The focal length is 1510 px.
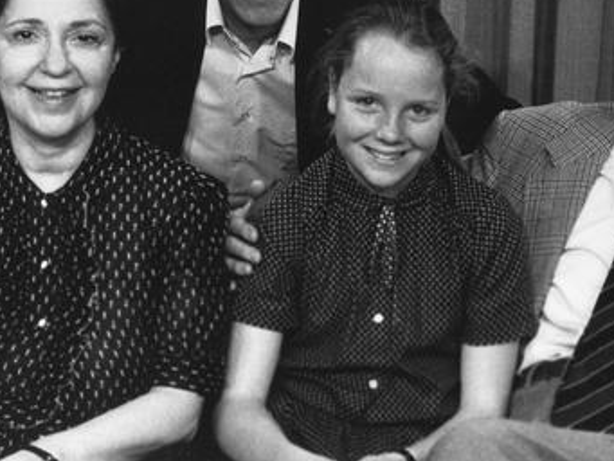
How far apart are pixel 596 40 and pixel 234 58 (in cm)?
71

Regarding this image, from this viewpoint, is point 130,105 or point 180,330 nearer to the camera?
point 180,330

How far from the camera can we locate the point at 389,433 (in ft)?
7.23

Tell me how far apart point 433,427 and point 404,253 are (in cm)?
26

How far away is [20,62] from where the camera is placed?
81.3 inches

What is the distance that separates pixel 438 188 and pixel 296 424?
410 mm

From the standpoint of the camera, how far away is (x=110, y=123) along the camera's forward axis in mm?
2235

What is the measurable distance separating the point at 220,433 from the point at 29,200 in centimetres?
43

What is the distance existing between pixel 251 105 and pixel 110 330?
24.4 inches

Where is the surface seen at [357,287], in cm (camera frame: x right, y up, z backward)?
(7, -8, -221)

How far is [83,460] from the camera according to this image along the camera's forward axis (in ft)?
6.51

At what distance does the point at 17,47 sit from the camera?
208 cm

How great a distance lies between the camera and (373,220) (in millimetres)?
2235

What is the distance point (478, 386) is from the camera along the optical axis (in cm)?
218

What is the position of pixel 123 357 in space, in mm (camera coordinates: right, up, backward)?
(-256, -177, -2088)

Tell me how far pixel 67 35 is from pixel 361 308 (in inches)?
22.9

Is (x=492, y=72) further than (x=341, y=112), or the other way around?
(x=492, y=72)

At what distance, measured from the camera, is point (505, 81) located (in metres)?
2.86

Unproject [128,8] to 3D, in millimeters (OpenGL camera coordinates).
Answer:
(-258, 322, -2171)

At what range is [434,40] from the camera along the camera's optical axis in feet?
7.16

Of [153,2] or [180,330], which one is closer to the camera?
[180,330]
